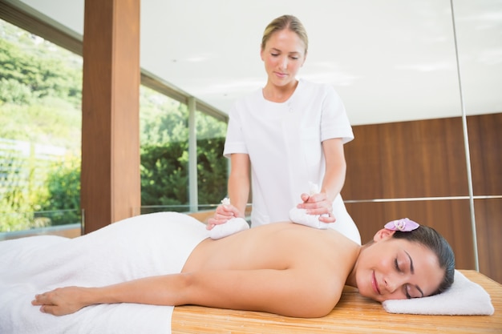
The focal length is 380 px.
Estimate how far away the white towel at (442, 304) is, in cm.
103.0
